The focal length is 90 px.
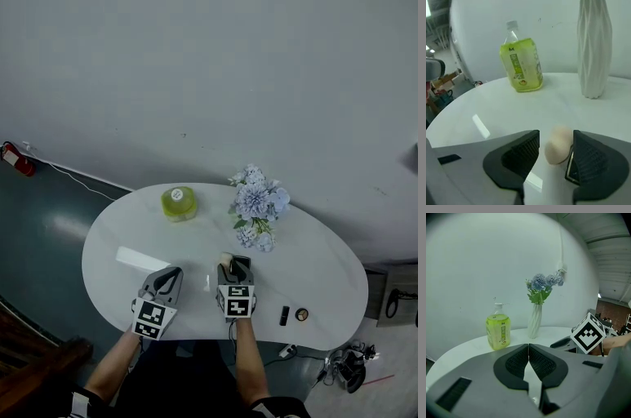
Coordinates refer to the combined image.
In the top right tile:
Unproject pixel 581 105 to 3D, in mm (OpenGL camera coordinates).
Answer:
(120, -10, -194)

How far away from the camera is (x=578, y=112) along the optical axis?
184mm

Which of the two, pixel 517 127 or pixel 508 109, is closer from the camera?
pixel 517 127

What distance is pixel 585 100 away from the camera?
7.84 inches

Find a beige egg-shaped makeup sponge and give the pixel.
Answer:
(558, 145)

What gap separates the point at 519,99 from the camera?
28.7cm

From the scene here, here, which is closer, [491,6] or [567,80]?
[567,80]

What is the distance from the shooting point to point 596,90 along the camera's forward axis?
169 millimetres

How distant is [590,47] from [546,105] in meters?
0.162

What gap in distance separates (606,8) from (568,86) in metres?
0.219

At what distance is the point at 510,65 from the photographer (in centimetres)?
25.3

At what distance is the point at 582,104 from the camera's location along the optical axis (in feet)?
0.636

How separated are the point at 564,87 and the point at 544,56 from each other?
21.4 cm

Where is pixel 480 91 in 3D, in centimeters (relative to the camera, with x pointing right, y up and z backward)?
(-21.4, 4.3, -42.0)

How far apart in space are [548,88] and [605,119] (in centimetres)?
18.3

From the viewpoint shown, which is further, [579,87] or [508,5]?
[508,5]

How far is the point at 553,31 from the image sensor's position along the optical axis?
287 millimetres

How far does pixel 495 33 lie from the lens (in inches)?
22.68
